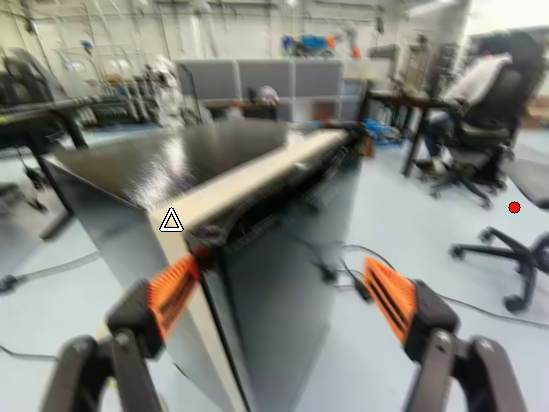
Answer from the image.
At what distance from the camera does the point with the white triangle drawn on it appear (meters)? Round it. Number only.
0.17

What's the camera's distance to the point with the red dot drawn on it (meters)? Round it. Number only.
1.70

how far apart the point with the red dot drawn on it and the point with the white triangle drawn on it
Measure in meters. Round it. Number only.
2.58

